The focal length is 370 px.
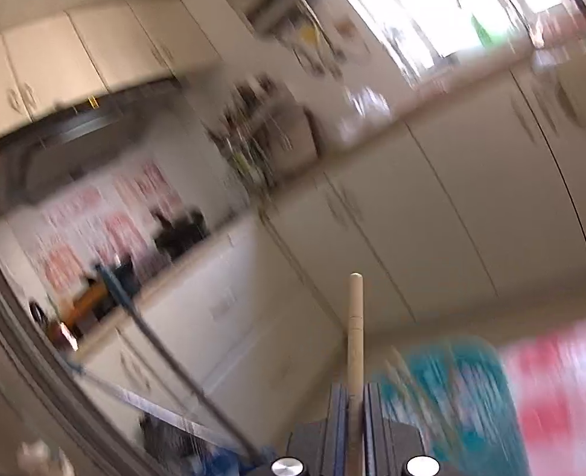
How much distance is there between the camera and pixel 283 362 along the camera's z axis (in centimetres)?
140.5

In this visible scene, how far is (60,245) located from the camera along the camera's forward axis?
1500mm

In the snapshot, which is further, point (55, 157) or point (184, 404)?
point (55, 157)

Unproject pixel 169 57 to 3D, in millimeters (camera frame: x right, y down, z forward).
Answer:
(-687, -982, 1755)

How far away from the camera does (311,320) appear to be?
1.582 m

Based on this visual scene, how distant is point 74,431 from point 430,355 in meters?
0.558

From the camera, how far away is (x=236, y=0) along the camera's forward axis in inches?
63.08

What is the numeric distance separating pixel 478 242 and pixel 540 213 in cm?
23.9

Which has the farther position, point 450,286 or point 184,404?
point 450,286

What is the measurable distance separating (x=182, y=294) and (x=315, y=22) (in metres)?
1.366

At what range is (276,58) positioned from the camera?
1818 mm

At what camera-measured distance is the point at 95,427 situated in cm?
48.2

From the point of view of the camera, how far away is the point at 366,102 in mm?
1355

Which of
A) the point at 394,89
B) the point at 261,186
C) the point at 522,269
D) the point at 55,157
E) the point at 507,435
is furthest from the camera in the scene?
the point at 261,186

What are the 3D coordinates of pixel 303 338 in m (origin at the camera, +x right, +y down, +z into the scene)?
(0.039, 0.418, 1.521)

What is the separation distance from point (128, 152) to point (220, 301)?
1120mm

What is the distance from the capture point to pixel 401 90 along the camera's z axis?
5.158 ft
